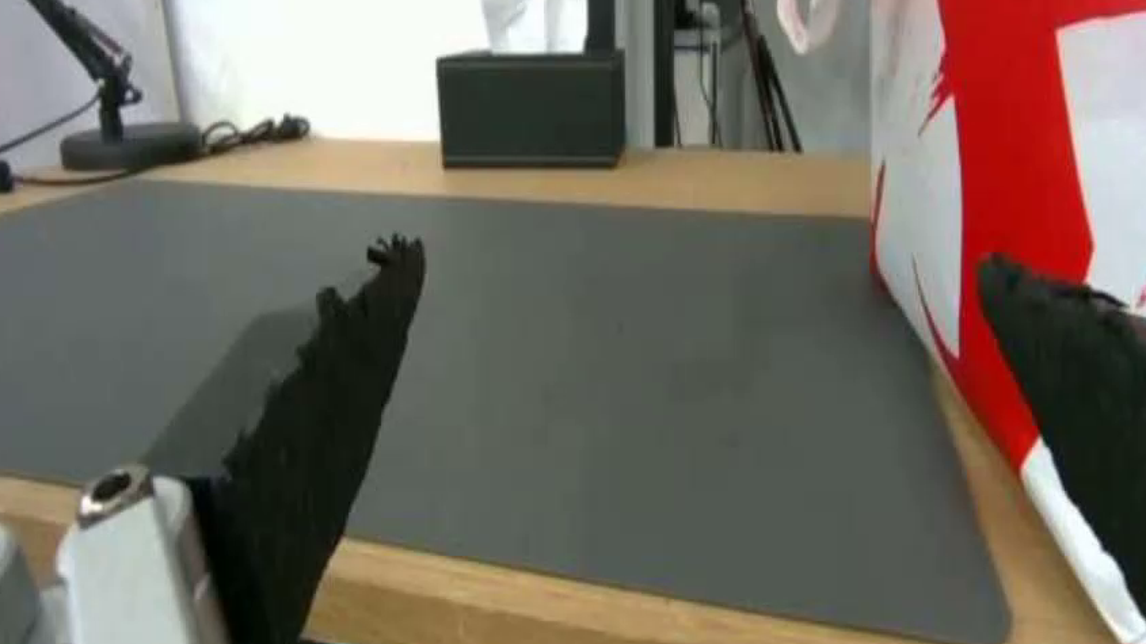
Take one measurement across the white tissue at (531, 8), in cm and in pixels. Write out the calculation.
Actual size: about 12.0 cm
Opposite edges: (483, 8), (586, 8)
Size in pixels = 586 - 483 = 103 px
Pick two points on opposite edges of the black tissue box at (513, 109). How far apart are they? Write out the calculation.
Actual size: about 20.9 cm
Opposite edges: (440, 110), (624, 108)
Size in pixels = sqrt((624 - 440)^2 + (110 - 108)^2) = 184 px
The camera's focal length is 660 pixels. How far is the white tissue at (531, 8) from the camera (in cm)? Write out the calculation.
Depth = focal length * actual size / size in pixels = 660 * 12.0 / 103 = 76.9 cm
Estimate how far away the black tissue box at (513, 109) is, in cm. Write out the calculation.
Depth = focal length * actual size / size in pixels = 660 * 20.9 / 184 = 75.0 cm
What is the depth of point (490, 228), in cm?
55.8
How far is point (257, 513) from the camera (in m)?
0.078
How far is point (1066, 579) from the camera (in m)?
0.220
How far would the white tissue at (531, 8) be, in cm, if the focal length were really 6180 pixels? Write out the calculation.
Depth = focal length * actual size / size in pixels = 6180 * 12.0 / 103 = 720.0 cm
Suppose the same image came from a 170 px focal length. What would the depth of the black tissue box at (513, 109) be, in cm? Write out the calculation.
Depth = focal length * actual size / size in pixels = 170 * 20.9 / 184 = 19.3 cm
